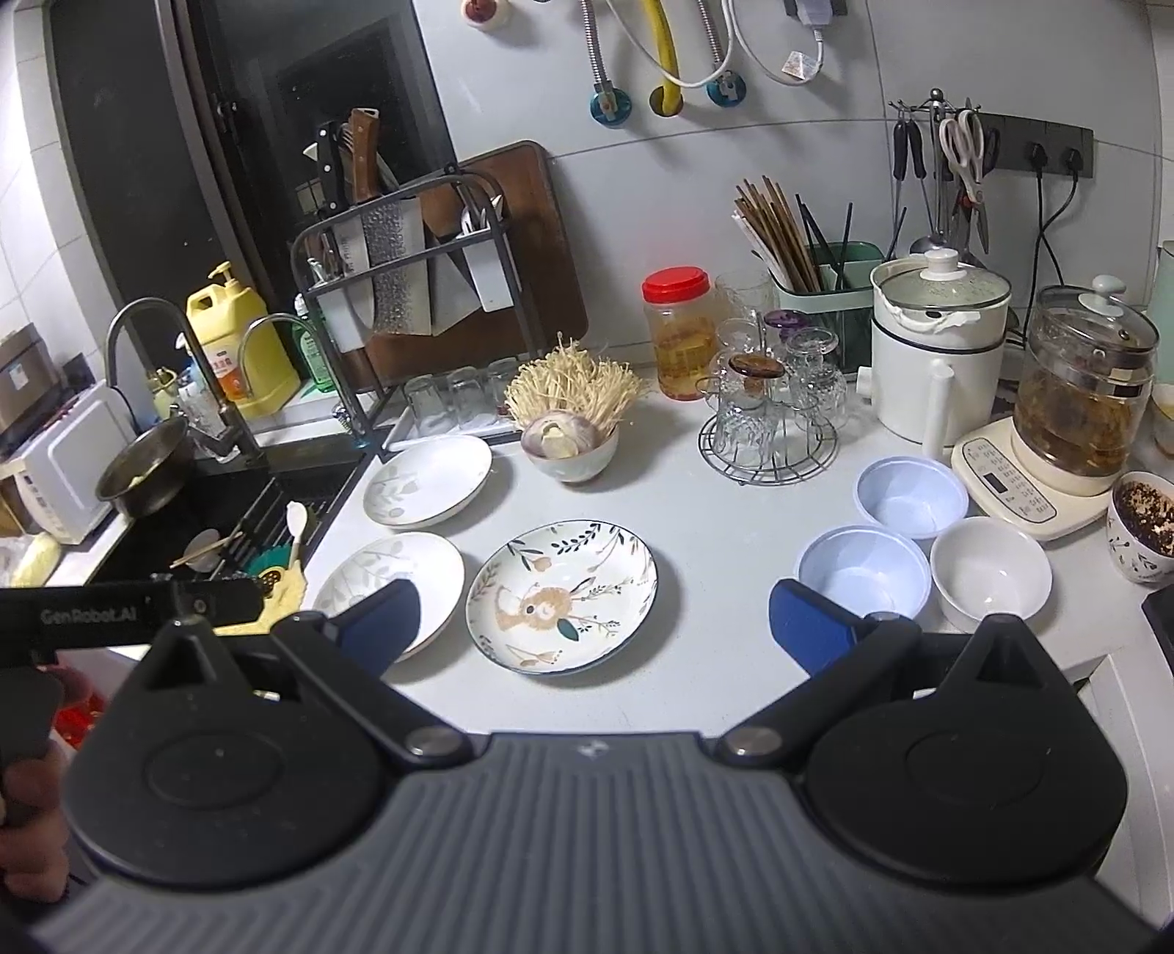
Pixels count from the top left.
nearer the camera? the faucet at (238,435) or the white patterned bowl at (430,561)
white patterned bowl
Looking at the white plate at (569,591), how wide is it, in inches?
7.1
